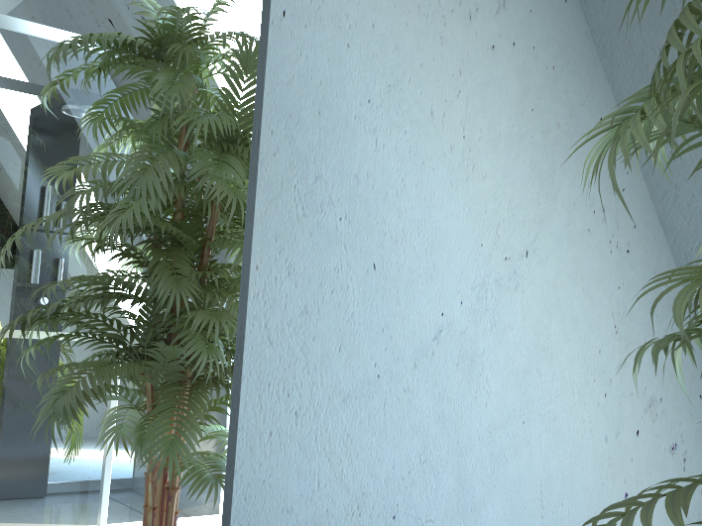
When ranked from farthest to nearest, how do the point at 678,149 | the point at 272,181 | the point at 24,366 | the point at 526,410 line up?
1. the point at 526,410
2. the point at 272,181
3. the point at 24,366
4. the point at 678,149

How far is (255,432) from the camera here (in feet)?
5.35

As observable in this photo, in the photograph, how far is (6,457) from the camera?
139 cm

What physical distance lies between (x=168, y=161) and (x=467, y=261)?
728mm

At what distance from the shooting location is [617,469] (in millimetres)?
2262

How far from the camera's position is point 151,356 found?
5.03 ft

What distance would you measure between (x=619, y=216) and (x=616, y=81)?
0.35 m

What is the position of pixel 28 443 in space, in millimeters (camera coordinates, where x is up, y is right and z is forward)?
(-284, -507, 1409)

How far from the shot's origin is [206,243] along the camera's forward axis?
1.60 metres

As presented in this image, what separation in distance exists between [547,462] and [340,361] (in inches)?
26.5

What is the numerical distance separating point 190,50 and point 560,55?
1.00m

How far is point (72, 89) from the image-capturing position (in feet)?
4.80

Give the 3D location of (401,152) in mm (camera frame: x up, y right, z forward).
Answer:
(234, 106, 1852)

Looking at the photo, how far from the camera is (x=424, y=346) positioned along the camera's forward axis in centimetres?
188

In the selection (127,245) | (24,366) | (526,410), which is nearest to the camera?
(24,366)

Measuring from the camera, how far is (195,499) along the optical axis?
5.17ft

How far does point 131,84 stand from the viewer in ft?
4.99

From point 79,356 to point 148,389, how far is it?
5.3 inches

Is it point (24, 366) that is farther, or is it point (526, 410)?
point (526, 410)

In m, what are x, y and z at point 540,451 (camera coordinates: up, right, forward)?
(-0.45, 0.45, 2.09)

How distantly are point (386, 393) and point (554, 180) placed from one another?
72cm

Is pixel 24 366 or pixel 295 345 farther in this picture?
pixel 295 345

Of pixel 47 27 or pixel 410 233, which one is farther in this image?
pixel 410 233
